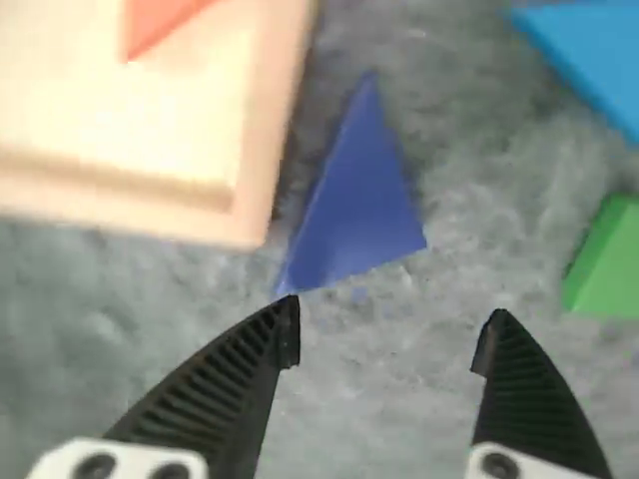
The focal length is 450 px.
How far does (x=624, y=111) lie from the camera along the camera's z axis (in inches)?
3.99

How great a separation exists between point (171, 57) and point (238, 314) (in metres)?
0.076

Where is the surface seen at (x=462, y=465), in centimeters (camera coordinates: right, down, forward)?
(5.3, 9.0, 17.9)

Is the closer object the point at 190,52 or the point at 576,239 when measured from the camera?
the point at 190,52

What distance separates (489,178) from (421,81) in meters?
0.032

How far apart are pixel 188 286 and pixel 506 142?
0.324 ft

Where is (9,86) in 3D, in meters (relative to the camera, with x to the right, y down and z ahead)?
(-0.075, -0.036, 0.105)

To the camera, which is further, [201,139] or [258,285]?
[258,285]

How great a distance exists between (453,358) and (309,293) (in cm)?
5.5

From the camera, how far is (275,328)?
0.353 feet

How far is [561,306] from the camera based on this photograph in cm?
14.2

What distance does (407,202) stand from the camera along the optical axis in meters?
0.116

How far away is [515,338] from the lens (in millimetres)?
105

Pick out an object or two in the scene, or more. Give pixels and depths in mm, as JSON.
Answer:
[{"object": "dark blue triangle", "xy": [354, 205], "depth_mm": 116}]

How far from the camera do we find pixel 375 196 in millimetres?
115

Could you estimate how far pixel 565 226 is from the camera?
0.422 feet

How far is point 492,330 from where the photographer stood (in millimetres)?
109
